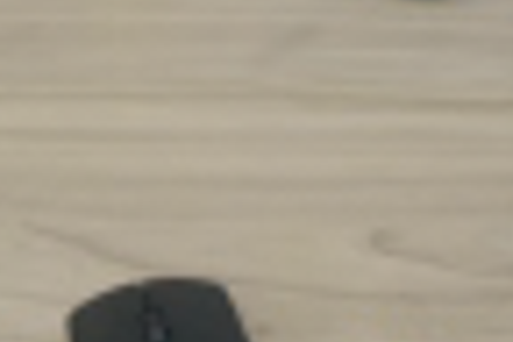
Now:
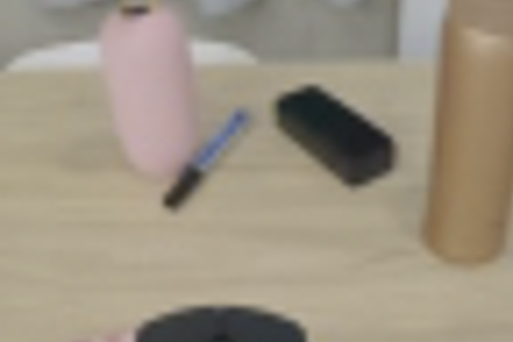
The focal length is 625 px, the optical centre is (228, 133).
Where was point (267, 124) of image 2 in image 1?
out of view
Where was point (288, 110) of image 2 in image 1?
out of view
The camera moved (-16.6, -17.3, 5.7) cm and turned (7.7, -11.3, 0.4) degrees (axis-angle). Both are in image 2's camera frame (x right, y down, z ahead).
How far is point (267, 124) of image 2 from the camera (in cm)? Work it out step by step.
In image 1: out of view, so can't triangulate
Estimated depth ≈ 60.6 cm
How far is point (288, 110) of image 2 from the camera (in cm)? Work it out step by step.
In image 1: out of view, so can't triangulate
Estimated depth ≈ 57.1 cm
